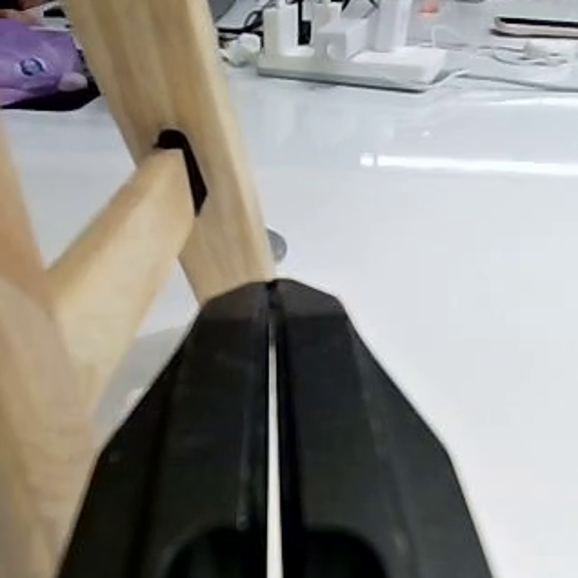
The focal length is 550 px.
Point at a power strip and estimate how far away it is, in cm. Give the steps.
Pixel: (411, 68)
Edge pixels: (261, 56), (440, 71)
Apparent size = √((440 - 261)² + (71 - 56)²) = 180 px
Actual size ≈ 22.0 cm
Distance from the camera = focal length × actual size / apparent size = 550 × 22.0 / 180 = 67.2 cm
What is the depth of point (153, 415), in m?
0.070
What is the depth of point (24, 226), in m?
0.091
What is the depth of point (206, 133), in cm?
17.8
